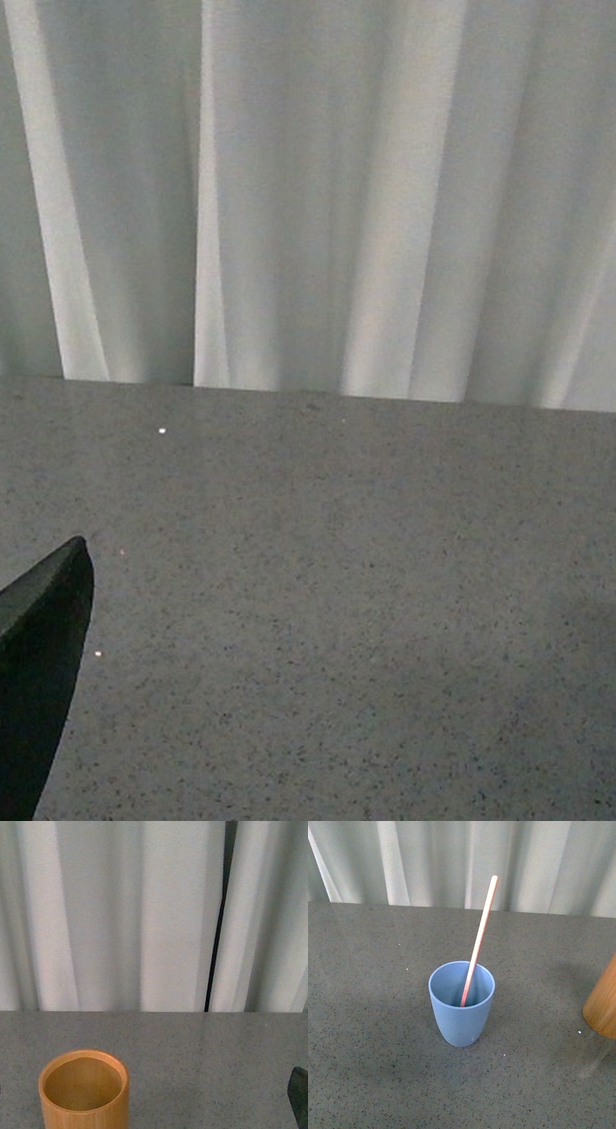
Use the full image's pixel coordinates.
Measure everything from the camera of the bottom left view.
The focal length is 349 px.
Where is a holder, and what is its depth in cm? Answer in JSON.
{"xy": [84, 1124], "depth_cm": 28.1}
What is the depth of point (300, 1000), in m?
0.63
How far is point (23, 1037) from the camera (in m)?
0.58
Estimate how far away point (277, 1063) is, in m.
0.52
